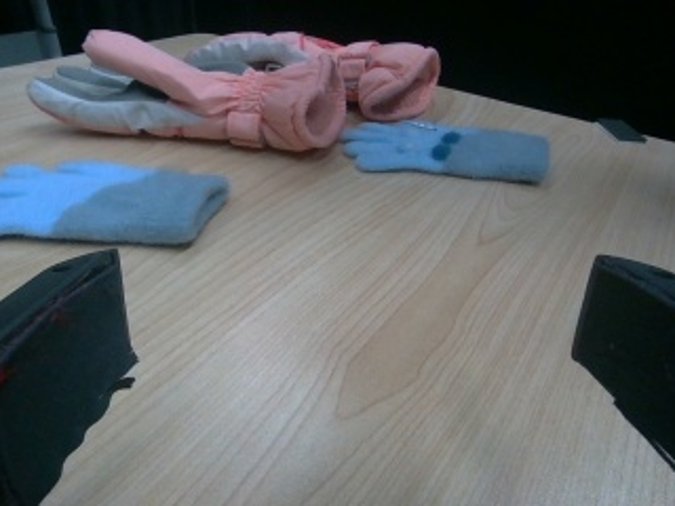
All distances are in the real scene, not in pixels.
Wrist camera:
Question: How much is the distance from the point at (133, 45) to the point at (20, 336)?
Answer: 11.2 inches

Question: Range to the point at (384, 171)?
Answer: 11.6 inches

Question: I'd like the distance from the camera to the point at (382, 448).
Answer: 5.5 inches

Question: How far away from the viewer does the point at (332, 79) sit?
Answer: 12.2 inches

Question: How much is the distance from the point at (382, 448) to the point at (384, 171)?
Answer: 7.5 inches

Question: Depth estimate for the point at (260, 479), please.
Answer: 5.1 inches

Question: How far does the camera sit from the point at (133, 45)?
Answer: 11.3 inches

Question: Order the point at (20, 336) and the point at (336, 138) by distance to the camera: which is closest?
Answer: the point at (20, 336)

